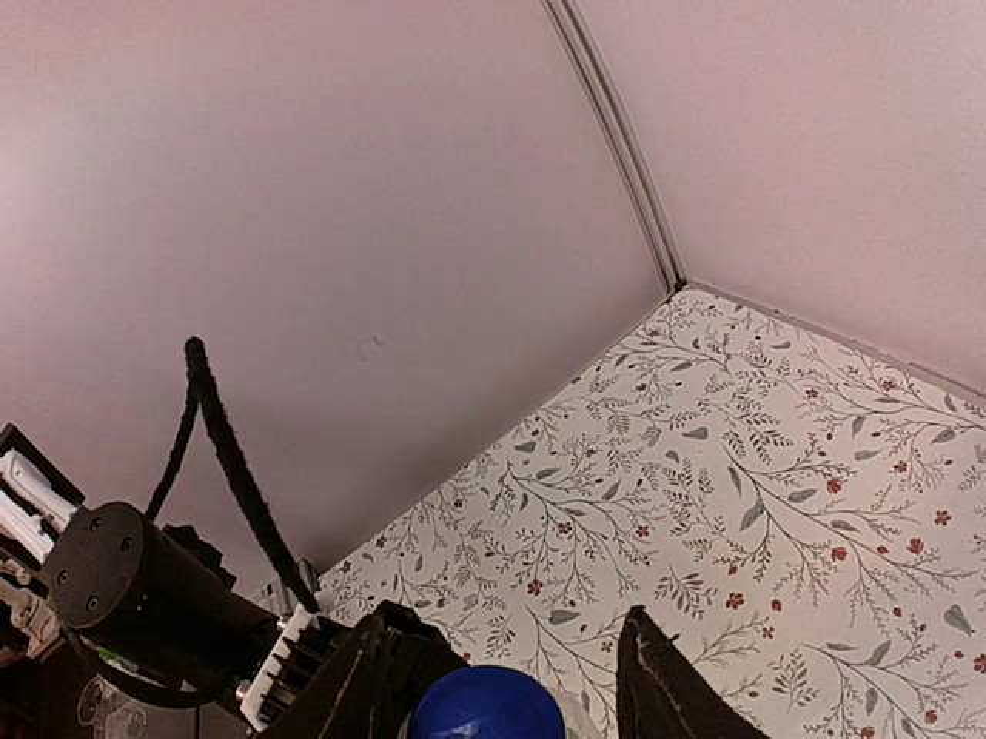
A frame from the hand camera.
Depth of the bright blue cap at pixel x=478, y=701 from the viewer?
8.4 centimetres.
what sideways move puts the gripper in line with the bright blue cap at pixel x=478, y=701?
Left by 0.5 centimetres.
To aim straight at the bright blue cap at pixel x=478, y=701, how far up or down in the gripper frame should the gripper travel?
Down by 0.5 centimetres.
